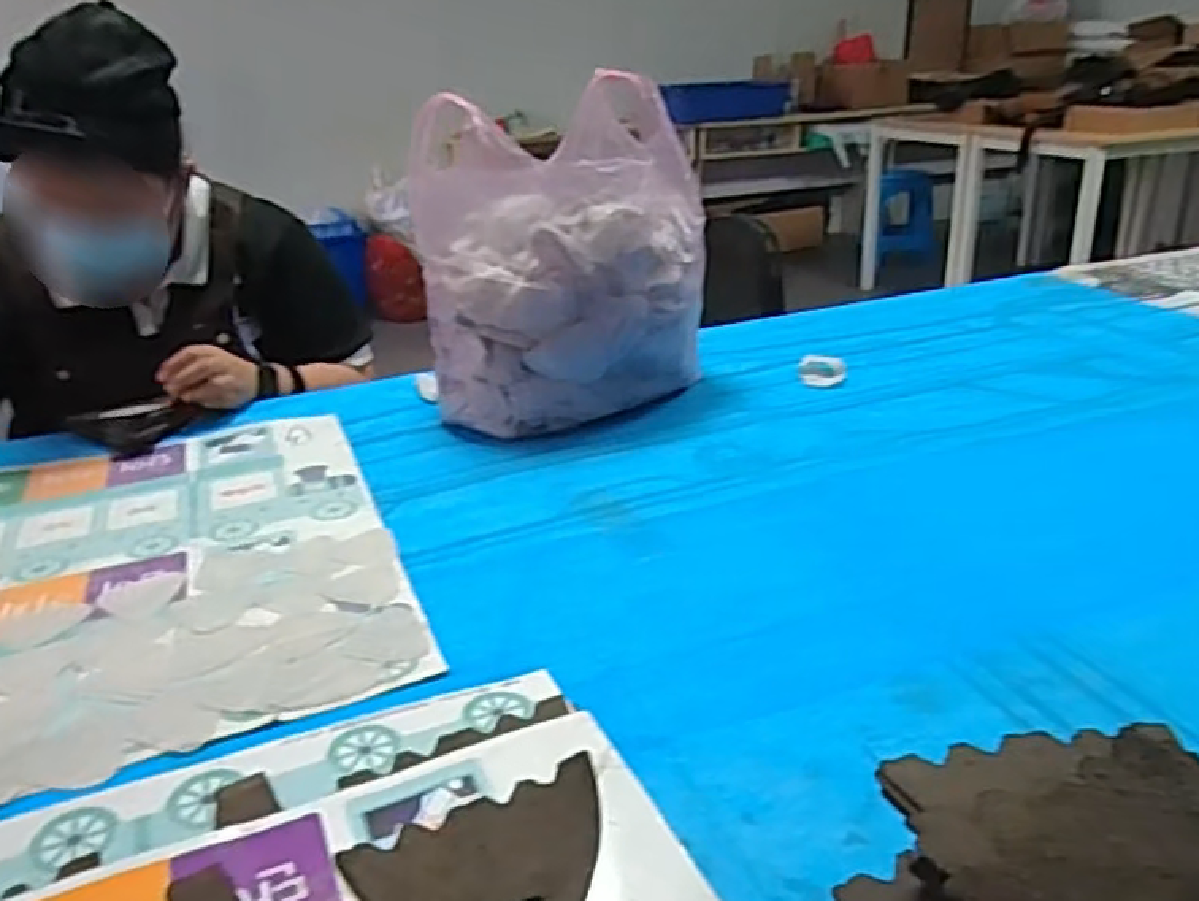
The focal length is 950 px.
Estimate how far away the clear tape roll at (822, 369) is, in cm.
111.3
